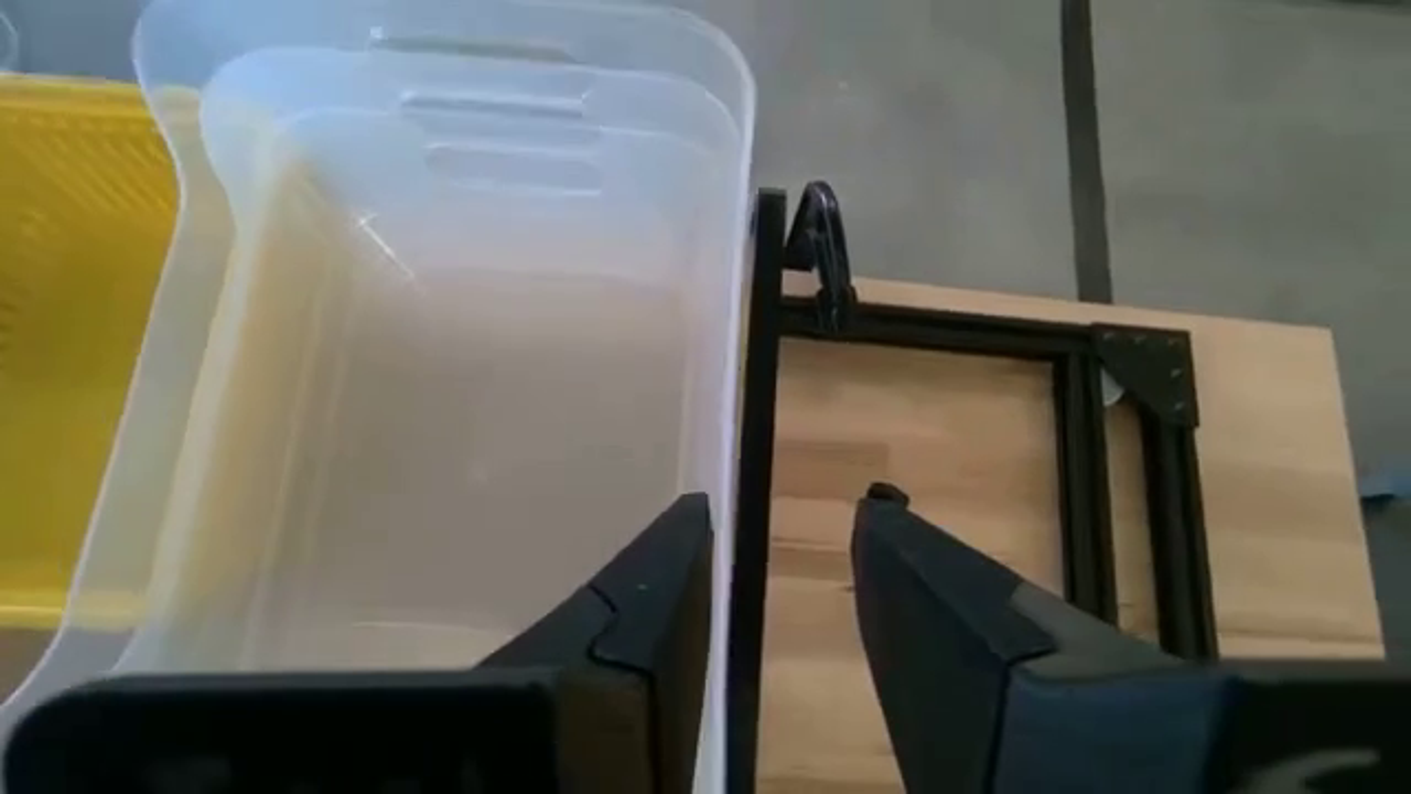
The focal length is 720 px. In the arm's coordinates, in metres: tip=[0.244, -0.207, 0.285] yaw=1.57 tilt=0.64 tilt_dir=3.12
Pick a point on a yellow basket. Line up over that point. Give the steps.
Yellow basket: at (84, 164)
Spot straight below the gripper: (726, 586)
Gap right in the image ≈ -0.215 m
Gap up in the image ≈ 0.124 m
Image right, in the arm's axes = (cos(yaw), sin(yaw)) = (cos(1.57), sin(1.57)) = (0.001, 1.000)
Image up, in the arm's axes = (-sin(yaw), cos(yaw)) = (-1.000, 0.001)
Move = gap right × image right + gap up × image up = -0.215 × (0.001, 1.000) + 0.124 × (-1.000, 0.001) = (-0.124, -0.215) m
New position = tip + move = (0.244, -0.207) + (-0.124, -0.215) = (0.120, -0.422) m
Distance to move = √((-0.124)² + (-0.215)²) = 0.248 m
Lined up to begin with (within 0.02 m)? 0.248 ≥ 0.02, so no
